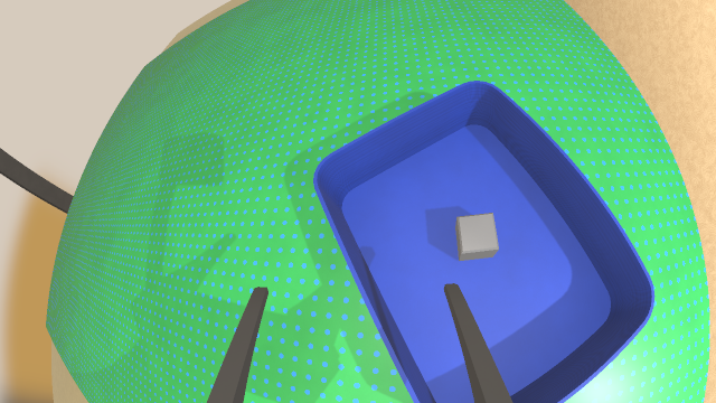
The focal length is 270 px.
Q: What's the range from the camera to the surface at x=335, y=99?
(A) 28.1 cm
(B) 51.2 cm
A: A
Q: Order the surface at x=231, y=306 and the bin seen at x=517, y=296 by distance to the camera: which is closest?
(A) the bin seen at x=517, y=296
(B) the surface at x=231, y=306
A: A
Q: Which of the cube seen at x=476, y=236 and the surface at x=289, y=73 is at the greater distance from the camera?
(A) the cube seen at x=476, y=236
(B) the surface at x=289, y=73
A: B
Q: Which one is farther, camera-wise: the surface at x=264, y=103 or the surface at x=501, y=264?
(A) the surface at x=501, y=264
(B) the surface at x=264, y=103
A: B
Q: Estimate the distance that separates the cube seen at x=476, y=236 and the surface at x=166, y=268.
(A) 21.3 cm
(B) 32.4 cm
(C) 14.0 cm
(D) 49.1 cm
A: B
